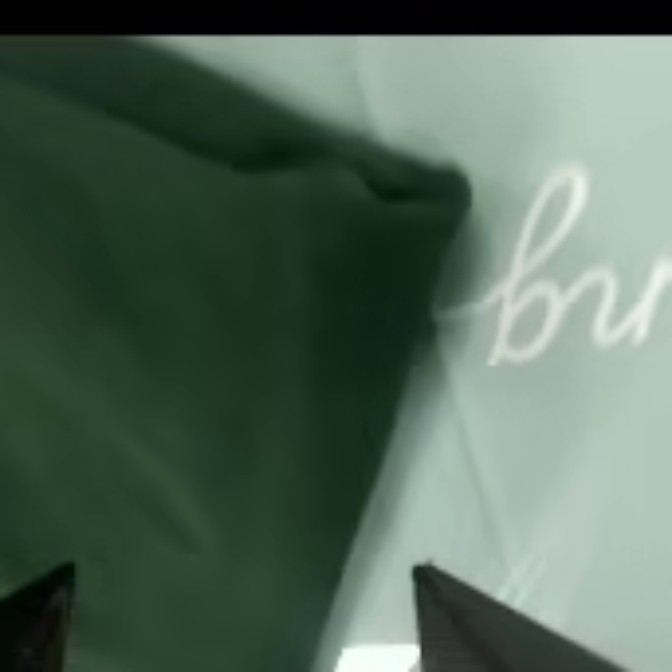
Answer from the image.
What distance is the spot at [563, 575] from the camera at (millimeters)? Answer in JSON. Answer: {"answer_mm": 215}
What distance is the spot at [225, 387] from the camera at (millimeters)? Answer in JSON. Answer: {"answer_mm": 240}
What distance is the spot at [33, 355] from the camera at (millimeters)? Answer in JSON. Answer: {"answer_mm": 268}
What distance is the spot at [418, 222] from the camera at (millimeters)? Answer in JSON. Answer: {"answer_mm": 204}
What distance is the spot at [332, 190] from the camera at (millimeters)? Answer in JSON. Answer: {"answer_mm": 210}
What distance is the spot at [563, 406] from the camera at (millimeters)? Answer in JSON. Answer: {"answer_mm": 203}
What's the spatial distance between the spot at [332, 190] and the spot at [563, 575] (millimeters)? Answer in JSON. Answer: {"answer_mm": 105}
